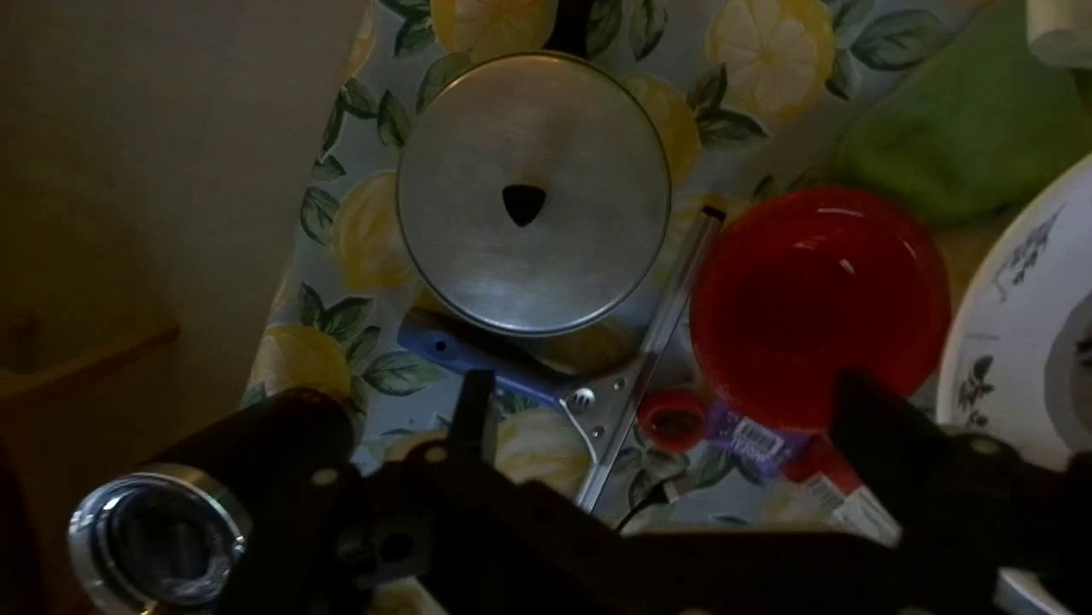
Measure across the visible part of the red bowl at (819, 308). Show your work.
Physical size ~ 14.7 cm
Opposite edges: (696, 359), (938, 254)
Apparent size = sqrt((938 - 696)**2 + (359 - 254)**2) = 264 px
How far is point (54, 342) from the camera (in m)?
1.364
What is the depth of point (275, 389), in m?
0.473
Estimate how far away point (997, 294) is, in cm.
37.5
